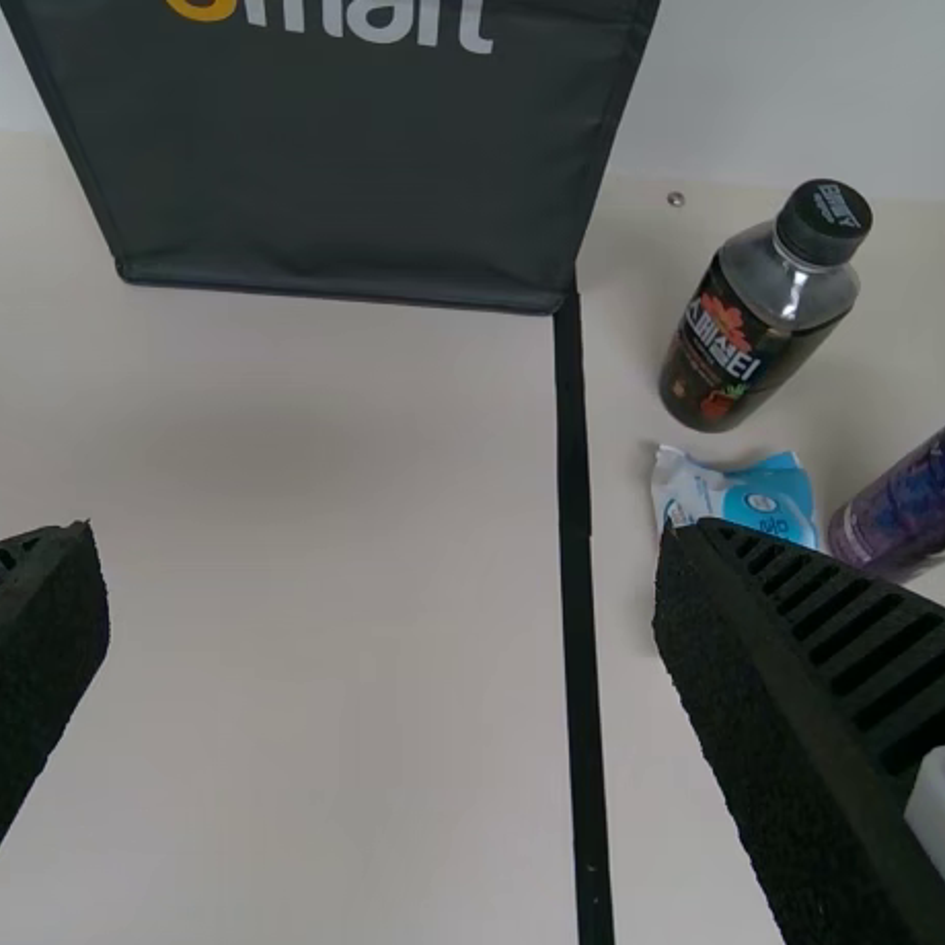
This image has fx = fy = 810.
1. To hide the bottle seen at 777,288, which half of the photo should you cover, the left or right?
right
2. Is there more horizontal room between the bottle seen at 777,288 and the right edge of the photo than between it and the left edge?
no
